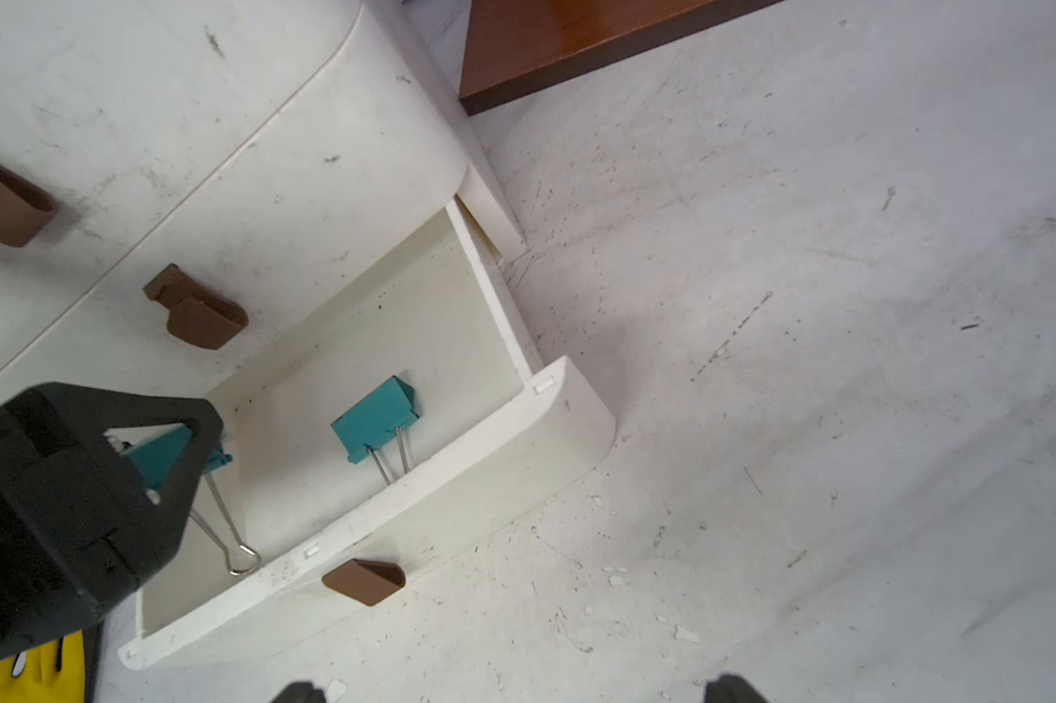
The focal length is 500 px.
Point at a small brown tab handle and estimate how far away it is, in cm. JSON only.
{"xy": [205, 318], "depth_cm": 23.4}
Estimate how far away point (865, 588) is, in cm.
19.1
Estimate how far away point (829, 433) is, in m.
0.210
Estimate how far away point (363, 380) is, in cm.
34.2
